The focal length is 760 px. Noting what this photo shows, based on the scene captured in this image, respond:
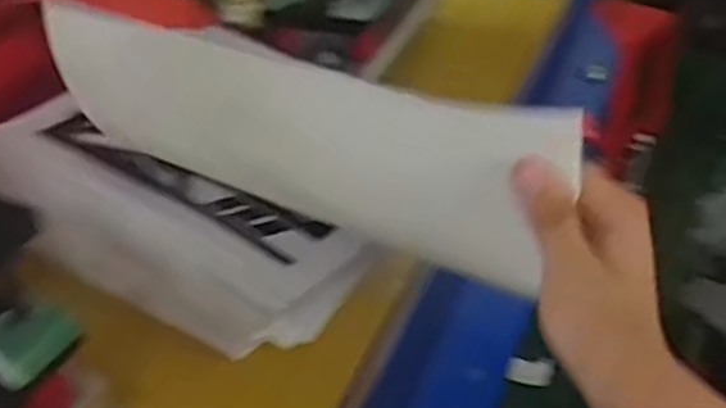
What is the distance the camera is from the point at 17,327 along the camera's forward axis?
16.50 inches

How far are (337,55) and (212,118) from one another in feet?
1.360

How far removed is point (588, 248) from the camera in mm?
328

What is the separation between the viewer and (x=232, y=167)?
0.453m

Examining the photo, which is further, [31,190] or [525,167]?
[31,190]

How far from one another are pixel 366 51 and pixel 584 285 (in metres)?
0.651

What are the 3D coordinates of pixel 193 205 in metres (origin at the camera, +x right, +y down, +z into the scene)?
(-0.117, 0.001, 0.516)

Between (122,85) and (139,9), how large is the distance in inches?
15.65

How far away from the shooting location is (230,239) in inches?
19.49

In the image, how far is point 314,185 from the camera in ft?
1.362

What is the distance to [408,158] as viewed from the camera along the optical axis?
355mm

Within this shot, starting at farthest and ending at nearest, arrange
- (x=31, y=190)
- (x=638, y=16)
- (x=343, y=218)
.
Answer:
(x=638, y=16) > (x=31, y=190) > (x=343, y=218)

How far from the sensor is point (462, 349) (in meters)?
0.611

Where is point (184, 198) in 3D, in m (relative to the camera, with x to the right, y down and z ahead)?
(-0.125, -0.004, 0.525)

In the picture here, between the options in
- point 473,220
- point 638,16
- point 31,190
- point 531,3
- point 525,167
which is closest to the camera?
point 525,167

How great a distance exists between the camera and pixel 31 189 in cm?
55.8

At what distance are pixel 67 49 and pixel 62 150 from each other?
5.56 inches

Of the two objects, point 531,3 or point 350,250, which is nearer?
point 350,250

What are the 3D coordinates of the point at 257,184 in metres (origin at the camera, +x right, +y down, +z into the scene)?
(-0.065, -0.012, 0.461)

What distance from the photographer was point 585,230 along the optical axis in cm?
32.6

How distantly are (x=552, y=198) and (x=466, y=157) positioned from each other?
0.040 metres

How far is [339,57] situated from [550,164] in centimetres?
52.5

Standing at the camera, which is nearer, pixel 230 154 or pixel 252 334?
pixel 230 154
